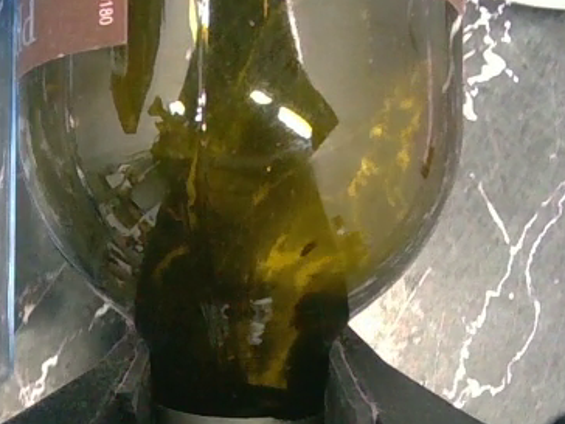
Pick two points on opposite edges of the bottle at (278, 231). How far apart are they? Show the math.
Actual span ≈ 6.3 cm
Endpoints: (51, 231), (427, 231)
Span in the image = 427 - 51 = 376 px
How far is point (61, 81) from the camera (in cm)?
10.1
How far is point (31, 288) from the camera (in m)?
0.168
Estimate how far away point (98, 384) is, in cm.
10.0
